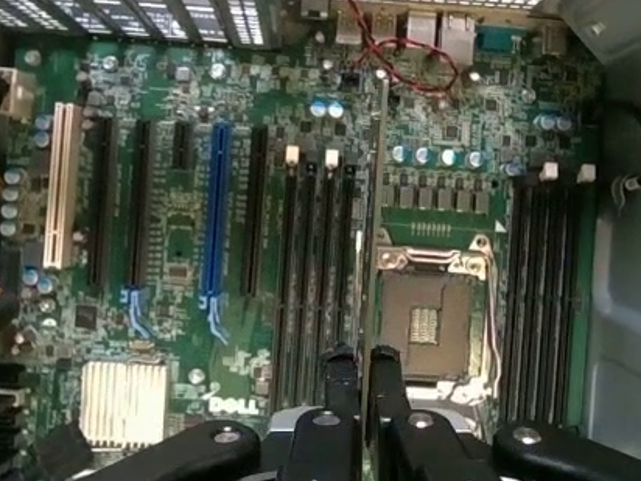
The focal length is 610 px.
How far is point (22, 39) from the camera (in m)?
0.33
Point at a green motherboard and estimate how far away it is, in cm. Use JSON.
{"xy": [255, 207], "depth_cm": 32.5}
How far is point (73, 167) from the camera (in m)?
0.32
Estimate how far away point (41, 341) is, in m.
0.33
